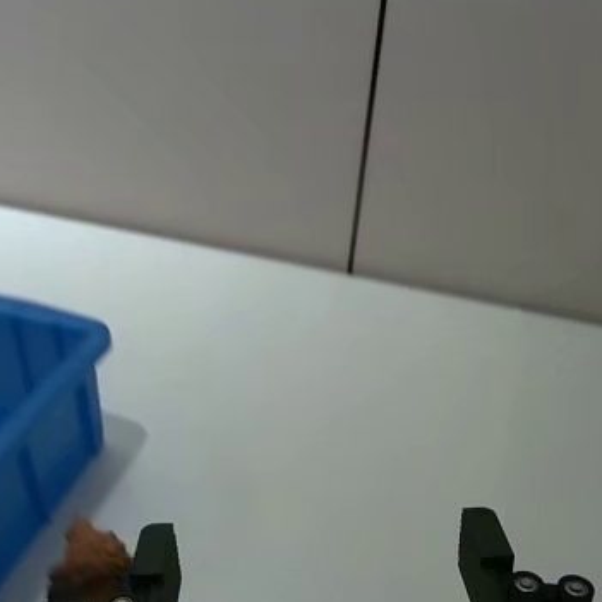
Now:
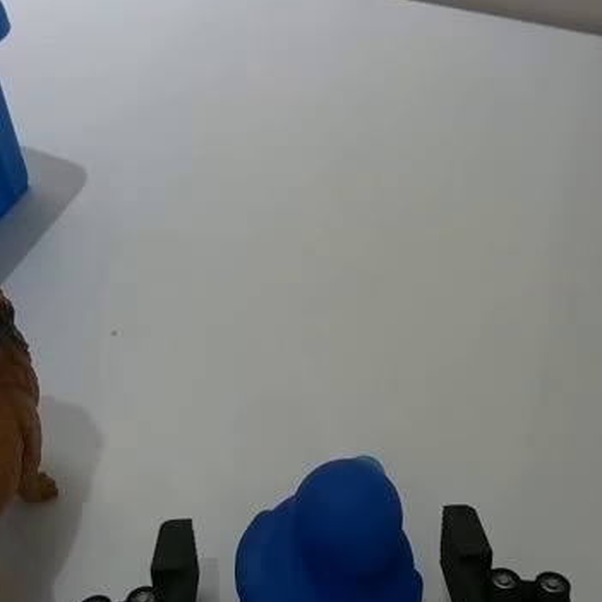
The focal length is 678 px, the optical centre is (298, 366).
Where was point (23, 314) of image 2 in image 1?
hidden
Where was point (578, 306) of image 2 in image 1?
[522, 540]
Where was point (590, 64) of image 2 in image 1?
[523, 337]
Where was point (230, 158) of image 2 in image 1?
[255, 420]
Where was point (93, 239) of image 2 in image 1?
[155, 489]
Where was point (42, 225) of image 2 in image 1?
[115, 477]
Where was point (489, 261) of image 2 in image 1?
[454, 505]
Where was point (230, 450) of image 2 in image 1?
out of view
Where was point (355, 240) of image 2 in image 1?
[353, 489]
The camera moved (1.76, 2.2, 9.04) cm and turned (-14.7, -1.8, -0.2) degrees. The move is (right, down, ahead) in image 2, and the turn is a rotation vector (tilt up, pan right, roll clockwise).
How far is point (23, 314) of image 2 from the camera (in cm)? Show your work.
In image 1: hidden, so can't triangulate
Depth by eye ≈ 23.7 cm
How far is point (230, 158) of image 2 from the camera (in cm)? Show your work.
In image 1: (255, 420)
Lens distortion: small
Corrected for the turn = (255, 420) rotated by (14.7, 1.8, 0.2) degrees = (276, 245)
Disparity in y = 245 - 158 = 87 px
Pixels from centre = 245 - 366 = -121 px
Depth = (focal length · move down - pixels from centre · move ahead) / disparity = (678 · 2.2 - (-121) · 9.04) / 87 = (1491.6 - (-1093.84)) / 87 = 2585.44 / 87 = 29.7 cm
